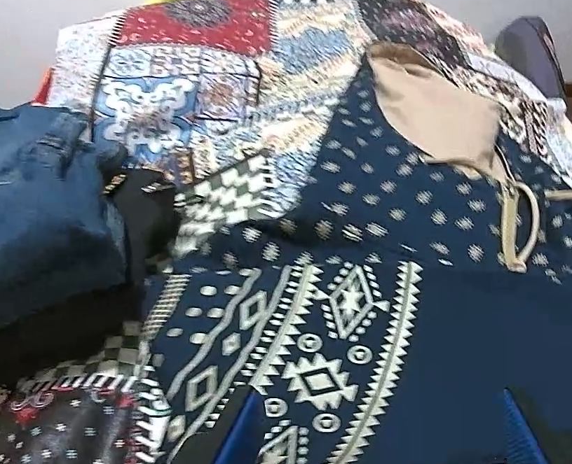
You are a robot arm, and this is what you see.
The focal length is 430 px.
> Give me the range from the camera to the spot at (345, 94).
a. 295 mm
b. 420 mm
b.
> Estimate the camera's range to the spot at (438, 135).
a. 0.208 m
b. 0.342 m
b.
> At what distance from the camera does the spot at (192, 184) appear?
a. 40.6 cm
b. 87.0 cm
a.
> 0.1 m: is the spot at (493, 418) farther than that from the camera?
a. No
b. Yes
b.
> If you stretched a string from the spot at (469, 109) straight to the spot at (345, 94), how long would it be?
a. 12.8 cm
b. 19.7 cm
a.
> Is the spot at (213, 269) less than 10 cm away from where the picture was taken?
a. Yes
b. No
b.
